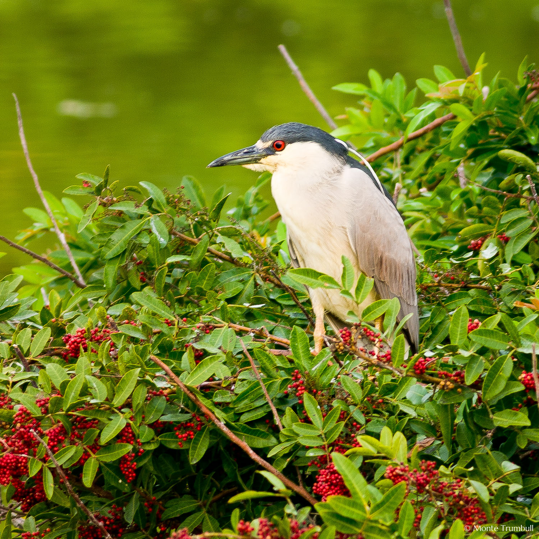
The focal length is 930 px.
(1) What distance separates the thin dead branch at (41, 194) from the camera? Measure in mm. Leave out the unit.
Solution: 1339
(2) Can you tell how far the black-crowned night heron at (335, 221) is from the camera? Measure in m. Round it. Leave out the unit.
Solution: 1.51
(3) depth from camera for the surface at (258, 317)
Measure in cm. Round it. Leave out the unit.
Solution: 129
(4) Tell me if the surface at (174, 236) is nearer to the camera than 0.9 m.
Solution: nope
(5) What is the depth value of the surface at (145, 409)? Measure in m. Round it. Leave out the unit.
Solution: 1.06
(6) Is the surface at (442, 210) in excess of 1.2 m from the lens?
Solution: yep
